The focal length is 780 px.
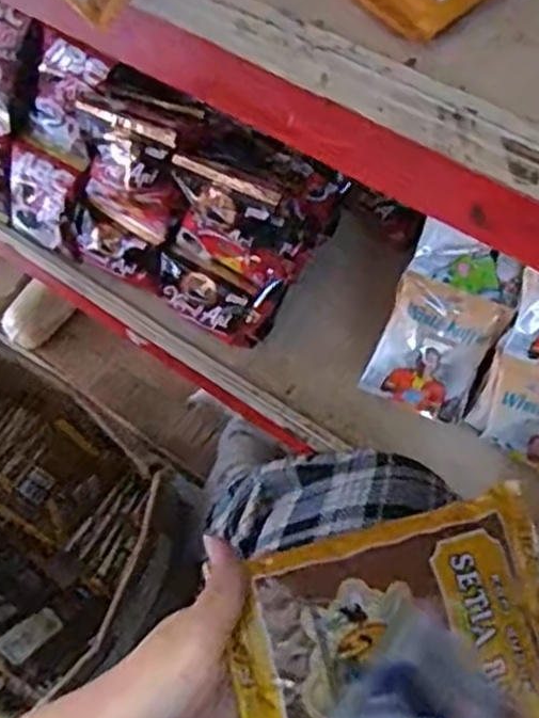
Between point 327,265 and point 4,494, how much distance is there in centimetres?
53.3

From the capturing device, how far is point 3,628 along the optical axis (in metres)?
1.001

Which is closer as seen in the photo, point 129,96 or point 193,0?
point 193,0

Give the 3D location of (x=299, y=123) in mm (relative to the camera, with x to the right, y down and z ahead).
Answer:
(12, -97, 313)

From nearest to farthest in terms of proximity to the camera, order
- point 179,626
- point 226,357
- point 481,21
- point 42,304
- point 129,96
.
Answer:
point 481,21 < point 179,626 < point 129,96 < point 226,357 < point 42,304

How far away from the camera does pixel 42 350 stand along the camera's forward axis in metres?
1.148

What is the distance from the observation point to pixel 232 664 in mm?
380

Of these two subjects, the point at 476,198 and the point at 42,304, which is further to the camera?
the point at 42,304

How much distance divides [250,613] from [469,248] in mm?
301

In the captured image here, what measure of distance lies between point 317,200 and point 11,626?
2.233 feet

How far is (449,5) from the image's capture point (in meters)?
0.275

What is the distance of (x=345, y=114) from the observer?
1.006ft

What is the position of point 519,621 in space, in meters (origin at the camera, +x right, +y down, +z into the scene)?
(0.126, 0.131, 0.402)

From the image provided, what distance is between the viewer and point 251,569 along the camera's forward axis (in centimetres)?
38.6

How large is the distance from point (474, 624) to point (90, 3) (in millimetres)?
332

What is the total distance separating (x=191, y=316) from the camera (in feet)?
2.123

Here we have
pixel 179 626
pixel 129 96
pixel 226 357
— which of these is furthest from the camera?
pixel 226 357

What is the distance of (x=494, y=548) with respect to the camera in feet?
1.329

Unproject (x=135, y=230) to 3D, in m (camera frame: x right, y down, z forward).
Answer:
(-0.114, -0.109, 0.656)

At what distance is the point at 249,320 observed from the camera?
0.643 m

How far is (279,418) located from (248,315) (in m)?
0.088

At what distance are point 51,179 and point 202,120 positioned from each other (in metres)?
0.157

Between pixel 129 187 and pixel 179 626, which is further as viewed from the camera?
pixel 129 187
